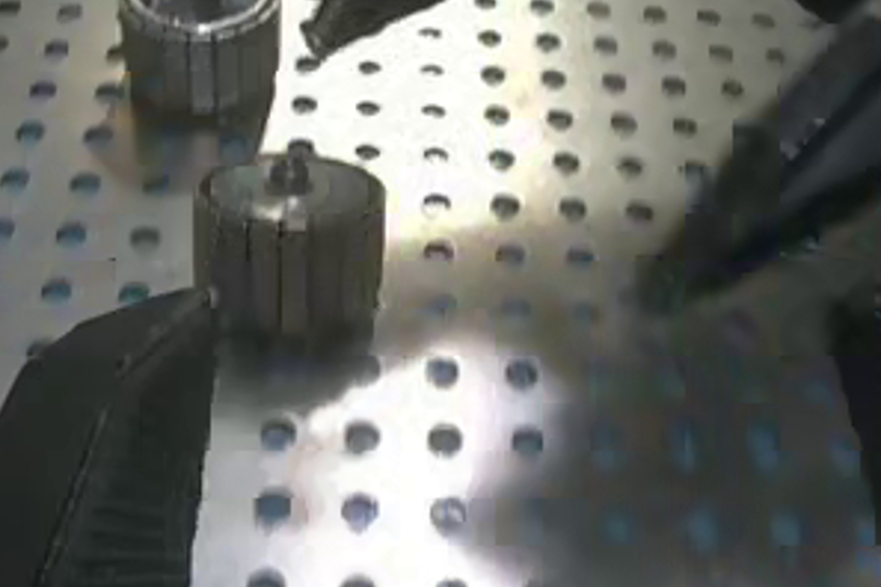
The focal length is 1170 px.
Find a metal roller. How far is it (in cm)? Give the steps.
Position in the image: (292, 226)
Endpoints: (197, 246), (384, 246)
Size in pixels = 384 − 197 = 187 px
Real size ≈ 3.4 cm
Depth = focal length × real size ÷ size in pixels = 1170 × 3.4 ÷ 187 = 21.3 cm
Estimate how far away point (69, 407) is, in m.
0.077
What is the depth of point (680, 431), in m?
0.212
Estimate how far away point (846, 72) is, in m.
0.169
